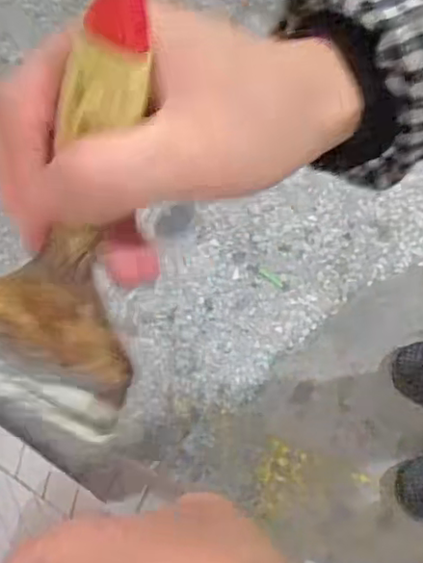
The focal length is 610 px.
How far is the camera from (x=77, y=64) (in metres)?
0.172

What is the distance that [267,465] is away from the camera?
3.230 ft

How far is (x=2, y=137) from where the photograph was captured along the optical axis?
0.195 metres

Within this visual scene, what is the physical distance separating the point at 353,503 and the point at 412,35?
88.8 centimetres

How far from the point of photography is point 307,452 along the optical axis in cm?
99.4

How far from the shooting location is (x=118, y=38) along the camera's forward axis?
0.169m

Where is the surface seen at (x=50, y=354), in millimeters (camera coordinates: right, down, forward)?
(-63, 29, 238)

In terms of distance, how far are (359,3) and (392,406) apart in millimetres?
890

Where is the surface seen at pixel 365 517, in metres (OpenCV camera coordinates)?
(0.242, 0.371, 0.954)

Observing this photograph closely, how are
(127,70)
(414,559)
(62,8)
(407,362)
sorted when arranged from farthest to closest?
1. (62,8)
2. (407,362)
3. (414,559)
4. (127,70)

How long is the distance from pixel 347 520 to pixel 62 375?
2.730 ft

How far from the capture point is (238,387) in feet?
3.329

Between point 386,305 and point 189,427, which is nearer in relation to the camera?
point 189,427

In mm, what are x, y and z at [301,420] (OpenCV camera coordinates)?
(148, 230, 1009)

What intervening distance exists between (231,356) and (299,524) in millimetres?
286

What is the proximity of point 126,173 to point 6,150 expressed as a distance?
48mm

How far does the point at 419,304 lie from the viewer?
1.093m

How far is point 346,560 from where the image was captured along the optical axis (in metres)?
0.920

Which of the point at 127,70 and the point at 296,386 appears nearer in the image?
the point at 127,70

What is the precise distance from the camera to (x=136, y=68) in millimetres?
172

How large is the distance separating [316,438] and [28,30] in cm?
93.6

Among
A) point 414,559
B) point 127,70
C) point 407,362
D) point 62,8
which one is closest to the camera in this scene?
point 127,70
